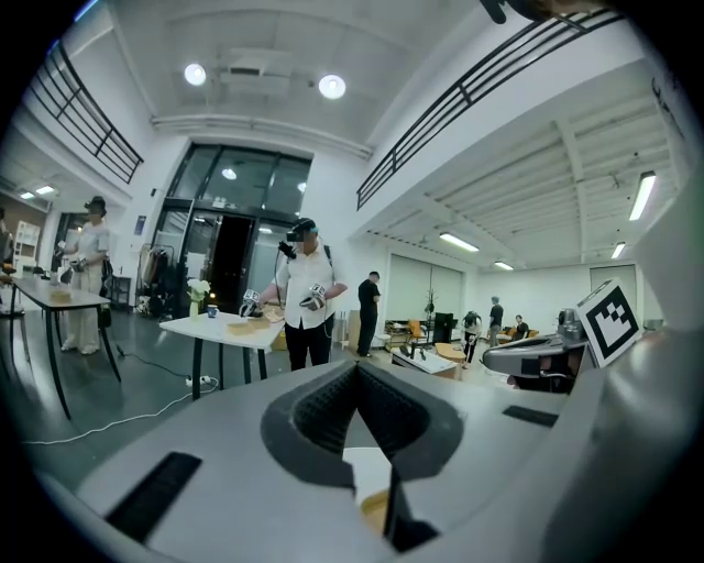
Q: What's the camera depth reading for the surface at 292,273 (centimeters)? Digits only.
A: 127
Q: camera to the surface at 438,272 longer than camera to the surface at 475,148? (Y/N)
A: Y
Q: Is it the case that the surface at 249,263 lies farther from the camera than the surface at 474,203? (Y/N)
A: Y
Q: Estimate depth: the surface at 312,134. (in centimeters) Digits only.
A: 322
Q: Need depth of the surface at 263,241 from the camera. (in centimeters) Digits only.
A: 339
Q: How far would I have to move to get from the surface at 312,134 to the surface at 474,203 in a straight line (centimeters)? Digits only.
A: 388
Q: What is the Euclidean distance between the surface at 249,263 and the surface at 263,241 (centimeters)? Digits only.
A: 58
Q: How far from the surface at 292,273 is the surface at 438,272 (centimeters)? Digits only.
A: 486
